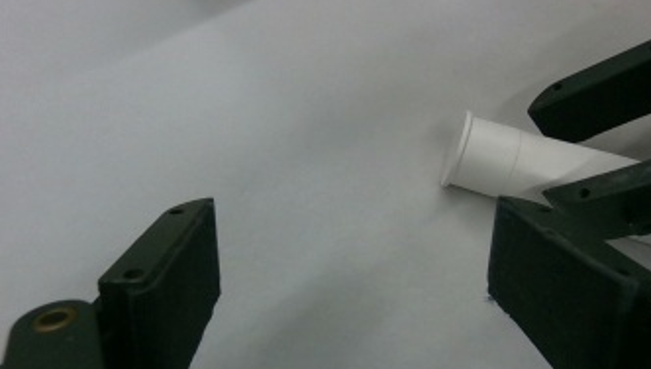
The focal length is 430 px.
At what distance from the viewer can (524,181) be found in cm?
13.3

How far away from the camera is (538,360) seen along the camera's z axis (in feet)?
0.411

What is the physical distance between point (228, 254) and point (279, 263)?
0.058ft

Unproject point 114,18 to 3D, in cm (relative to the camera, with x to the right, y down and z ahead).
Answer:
(-10.2, -8.0, 20.5)

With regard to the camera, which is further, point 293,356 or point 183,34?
point 183,34

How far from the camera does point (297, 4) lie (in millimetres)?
208

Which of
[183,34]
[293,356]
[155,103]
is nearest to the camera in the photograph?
[293,356]

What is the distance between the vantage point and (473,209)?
151 mm

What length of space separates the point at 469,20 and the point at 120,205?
172 millimetres

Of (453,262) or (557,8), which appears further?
(557,8)

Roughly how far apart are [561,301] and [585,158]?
7.8 centimetres

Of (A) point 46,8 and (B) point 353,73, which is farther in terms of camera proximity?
(A) point 46,8

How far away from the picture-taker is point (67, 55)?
192mm

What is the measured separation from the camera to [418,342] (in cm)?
12.8

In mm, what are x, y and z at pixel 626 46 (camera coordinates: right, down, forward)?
(135, -62, 192)

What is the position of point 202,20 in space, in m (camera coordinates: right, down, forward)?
(-0.059, -0.078, 0.203)

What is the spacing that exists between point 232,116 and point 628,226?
14.1cm

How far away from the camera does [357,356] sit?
0.414ft

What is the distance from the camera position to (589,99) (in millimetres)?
140

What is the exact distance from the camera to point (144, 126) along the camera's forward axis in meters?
0.171

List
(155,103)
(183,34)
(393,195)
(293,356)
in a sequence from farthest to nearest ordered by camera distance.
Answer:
(183,34) > (155,103) > (393,195) > (293,356)

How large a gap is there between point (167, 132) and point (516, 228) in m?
0.135

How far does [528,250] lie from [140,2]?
0.210 metres
